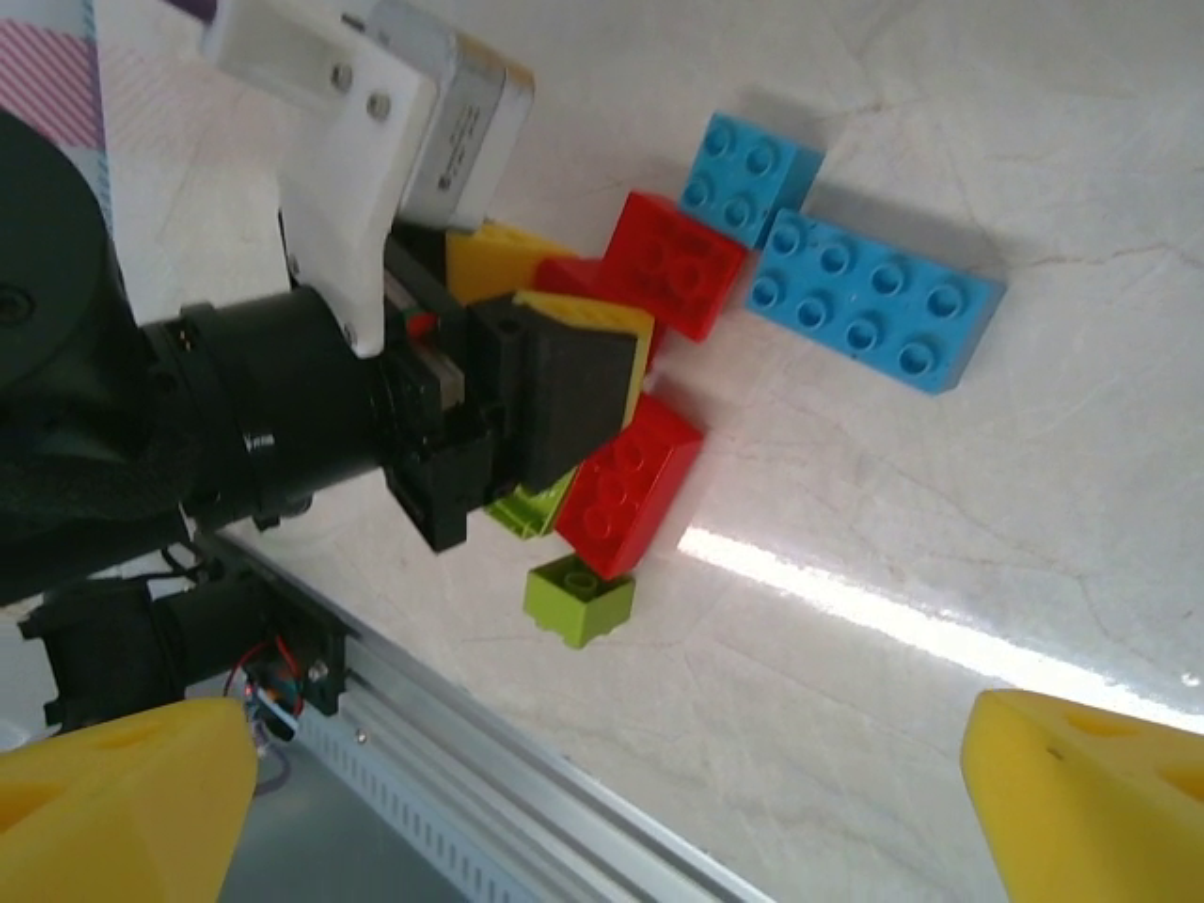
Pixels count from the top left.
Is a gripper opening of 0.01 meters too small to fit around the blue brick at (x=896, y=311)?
Yes.
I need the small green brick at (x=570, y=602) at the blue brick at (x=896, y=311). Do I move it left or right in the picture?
right
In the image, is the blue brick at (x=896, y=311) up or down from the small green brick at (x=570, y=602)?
up
